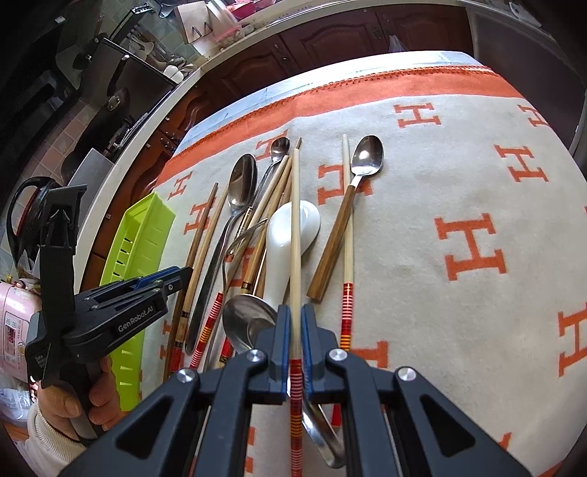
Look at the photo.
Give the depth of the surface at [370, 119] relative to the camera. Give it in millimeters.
About 197 mm.
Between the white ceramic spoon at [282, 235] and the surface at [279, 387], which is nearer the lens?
The surface at [279, 387].
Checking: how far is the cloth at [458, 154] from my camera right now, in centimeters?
About 13.8 cm.
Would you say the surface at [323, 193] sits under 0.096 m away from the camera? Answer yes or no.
No.
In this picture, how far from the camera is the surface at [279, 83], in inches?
About 14.1 in.
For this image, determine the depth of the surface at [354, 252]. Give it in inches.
About 5.9 in.
